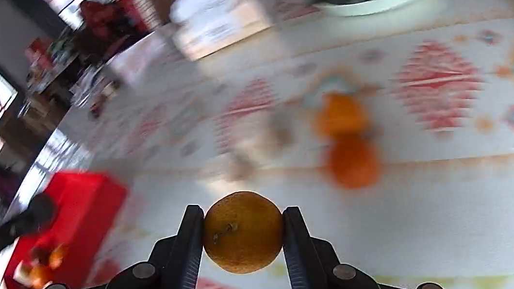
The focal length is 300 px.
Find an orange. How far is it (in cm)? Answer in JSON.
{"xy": [242, 225], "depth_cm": 10.9}
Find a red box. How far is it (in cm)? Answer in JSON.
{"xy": [86, 210], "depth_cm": 29.1}
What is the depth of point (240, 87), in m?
0.34
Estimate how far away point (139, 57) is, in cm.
75.5
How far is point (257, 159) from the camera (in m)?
0.23
